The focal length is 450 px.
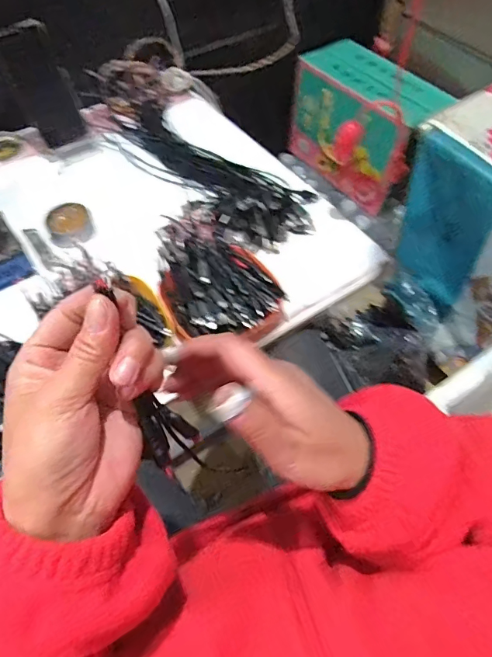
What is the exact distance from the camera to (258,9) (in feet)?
2.90

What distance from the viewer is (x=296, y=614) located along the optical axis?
10.59 inches

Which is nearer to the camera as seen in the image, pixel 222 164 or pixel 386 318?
pixel 222 164

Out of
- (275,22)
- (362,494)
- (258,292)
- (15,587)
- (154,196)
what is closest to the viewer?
(15,587)

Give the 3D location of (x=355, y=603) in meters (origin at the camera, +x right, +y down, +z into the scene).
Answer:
(0.066, 0.165, 0.268)

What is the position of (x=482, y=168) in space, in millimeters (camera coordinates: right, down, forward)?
(366, -247, 690)

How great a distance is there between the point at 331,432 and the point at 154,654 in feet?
0.55

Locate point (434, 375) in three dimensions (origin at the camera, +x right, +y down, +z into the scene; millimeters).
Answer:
(439, 109, 1036)

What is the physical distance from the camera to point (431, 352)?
991 millimetres

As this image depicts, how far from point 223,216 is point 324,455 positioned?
421 mm

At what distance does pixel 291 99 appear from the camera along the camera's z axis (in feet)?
3.57

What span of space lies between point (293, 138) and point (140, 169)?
1.864ft

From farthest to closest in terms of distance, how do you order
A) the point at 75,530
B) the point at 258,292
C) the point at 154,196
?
1. the point at 154,196
2. the point at 258,292
3. the point at 75,530

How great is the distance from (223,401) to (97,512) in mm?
84

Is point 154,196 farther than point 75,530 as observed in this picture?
Yes

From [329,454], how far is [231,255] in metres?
0.34

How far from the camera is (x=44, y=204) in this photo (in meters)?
0.66

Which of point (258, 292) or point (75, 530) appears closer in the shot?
point (75, 530)

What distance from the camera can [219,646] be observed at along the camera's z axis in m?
0.26

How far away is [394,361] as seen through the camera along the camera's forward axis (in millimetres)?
898

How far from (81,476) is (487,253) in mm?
763

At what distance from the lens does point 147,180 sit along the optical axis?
69.8cm

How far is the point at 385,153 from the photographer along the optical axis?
37.17 inches
